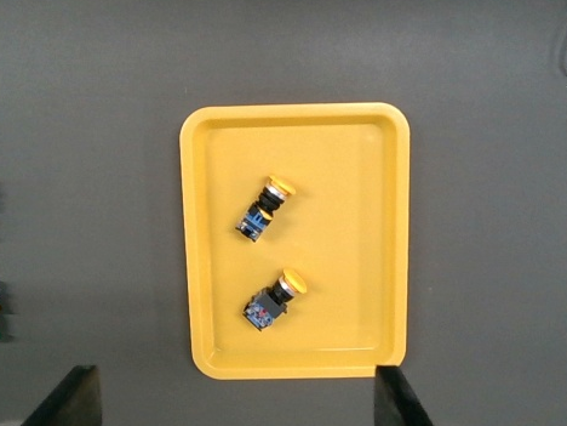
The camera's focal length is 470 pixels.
Prompt: Depth reading at the surface at (316, 232)?
Response: 23.2 inches

Prompt: How far away from the viewer does the surface at (240, 267) sit?
Response: 23.3 inches

Prompt: Determine whether the surface at (81, 302) is located at a distance greater than 17 inches from the camera. True or false?
Response: true

Prompt: Checking: how far is the surface at (216, 46) from my camera right now?
Response: 22.1 inches

Prompt: Give the 3D distance separating the surface at (532, 15) and the surface at (216, 46).
Response: 14.8 inches

Prompt: Less than 40 inches from the camera: is that where the surface at (532, 15) is? True or false?
Response: true

